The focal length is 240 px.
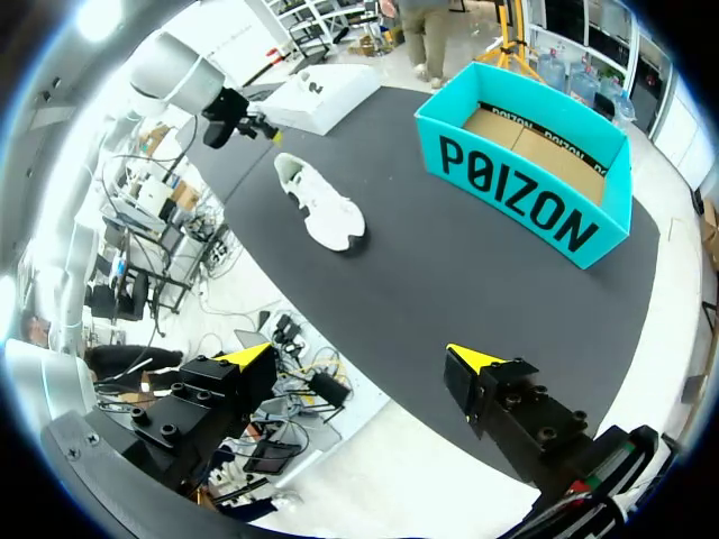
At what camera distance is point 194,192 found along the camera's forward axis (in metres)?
2.23

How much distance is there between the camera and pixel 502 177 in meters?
0.32

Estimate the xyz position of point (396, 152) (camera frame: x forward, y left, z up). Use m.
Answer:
(0.531, -0.084, 0.275)

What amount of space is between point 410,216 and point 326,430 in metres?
1.00

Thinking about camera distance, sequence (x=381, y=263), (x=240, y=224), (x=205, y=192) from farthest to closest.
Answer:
(x=205, y=192)
(x=240, y=224)
(x=381, y=263)

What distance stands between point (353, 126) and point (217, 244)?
1.76m

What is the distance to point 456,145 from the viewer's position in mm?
342

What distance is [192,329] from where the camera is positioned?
5.621 feet

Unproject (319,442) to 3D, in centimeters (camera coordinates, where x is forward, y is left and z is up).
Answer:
(79.3, 17.7, -75.7)

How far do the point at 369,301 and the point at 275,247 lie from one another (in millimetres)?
283

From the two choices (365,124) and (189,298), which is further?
(189,298)

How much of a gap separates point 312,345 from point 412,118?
1078 mm

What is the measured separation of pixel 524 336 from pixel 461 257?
0.604 ft

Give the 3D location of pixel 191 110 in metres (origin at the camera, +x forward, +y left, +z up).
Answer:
(0.271, 0.299, 0.272)

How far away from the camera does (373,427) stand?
3.303 feet

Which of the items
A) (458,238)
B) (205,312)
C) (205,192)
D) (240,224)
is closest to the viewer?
(458,238)

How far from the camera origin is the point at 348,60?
243.0 centimetres

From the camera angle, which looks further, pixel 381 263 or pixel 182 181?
pixel 182 181

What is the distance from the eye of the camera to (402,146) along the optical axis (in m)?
0.53

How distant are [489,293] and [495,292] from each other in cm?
1.3

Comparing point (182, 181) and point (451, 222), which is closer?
point (451, 222)

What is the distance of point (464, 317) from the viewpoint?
37.1cm

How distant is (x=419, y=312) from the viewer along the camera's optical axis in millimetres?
401
